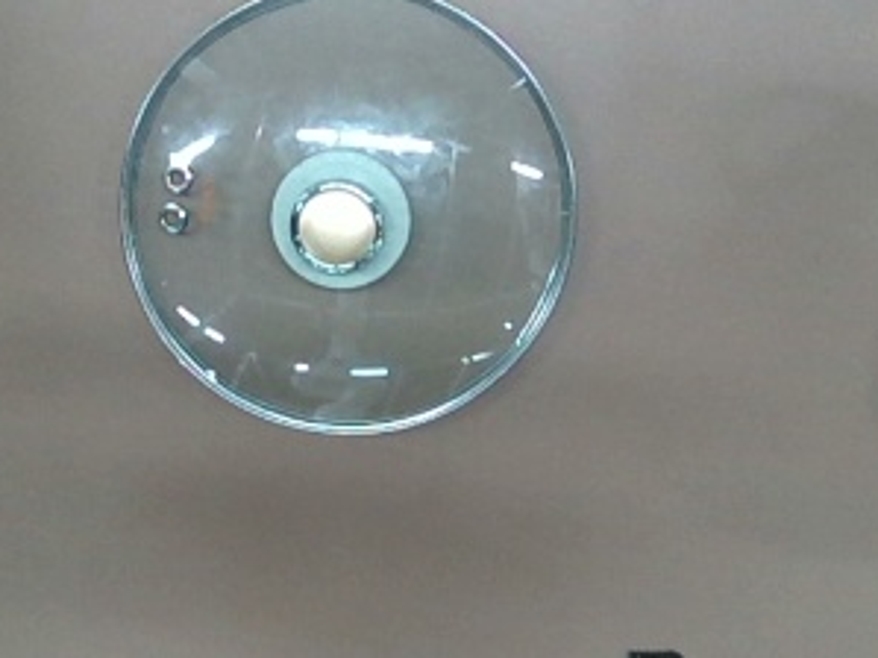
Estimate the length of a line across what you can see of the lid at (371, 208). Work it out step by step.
True size ≈ 23.8 cm
Edges: (124, 208), (574, 208)
Size in pixels = 574 − 124 = 450 px
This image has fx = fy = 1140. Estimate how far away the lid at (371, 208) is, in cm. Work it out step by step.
Distance = focal length × true size / size in pixels = 1140 × 23.8 / 450 = 60.3 cm
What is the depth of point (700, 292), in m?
0.602
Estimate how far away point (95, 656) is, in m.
0.639
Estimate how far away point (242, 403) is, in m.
0.615
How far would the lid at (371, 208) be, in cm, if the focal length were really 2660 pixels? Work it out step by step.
Distance = focal length × true size / size in pixels = 2660 × 23.8 / 450 = 140.7 cm
